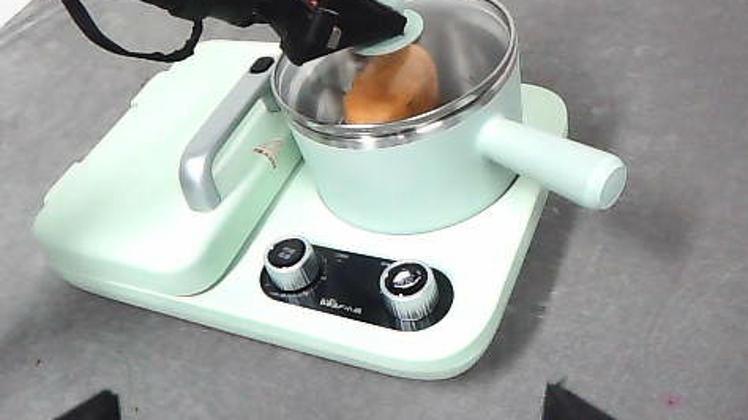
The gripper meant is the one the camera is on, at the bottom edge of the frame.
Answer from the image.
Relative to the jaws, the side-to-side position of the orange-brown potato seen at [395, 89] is 0.042 meters to the right.
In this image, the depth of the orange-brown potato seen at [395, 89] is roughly 0.445 meters.
